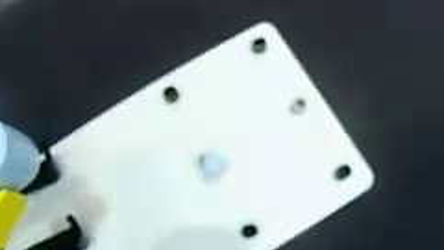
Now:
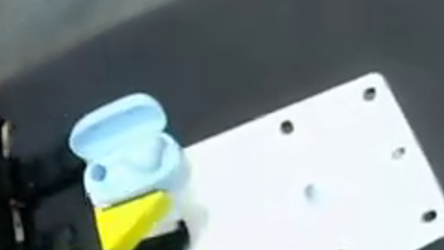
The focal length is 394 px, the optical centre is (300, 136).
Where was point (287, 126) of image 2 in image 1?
[171, 93]
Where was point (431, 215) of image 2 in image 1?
[345, 171]
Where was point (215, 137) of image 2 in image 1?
[99, 117]
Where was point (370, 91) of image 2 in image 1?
[259, 42]
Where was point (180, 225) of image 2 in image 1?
[70, 221]
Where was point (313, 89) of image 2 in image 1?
[197, 49]
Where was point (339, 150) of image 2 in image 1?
[232, 112]
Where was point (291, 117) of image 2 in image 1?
[175, 83]
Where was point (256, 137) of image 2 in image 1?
[140, 110]
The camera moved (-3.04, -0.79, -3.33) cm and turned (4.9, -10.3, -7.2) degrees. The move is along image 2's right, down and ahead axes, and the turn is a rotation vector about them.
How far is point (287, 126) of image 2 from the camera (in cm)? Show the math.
Match in image 1: (171, 93)
Lens distortion: too large to triangulate
Estimated depth ≈ 34.6 cm
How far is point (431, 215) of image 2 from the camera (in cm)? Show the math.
Match in image 1: (345, 171)
Lens distortion: too large to triangulate
Estimated depth ≈ 31.2 cm
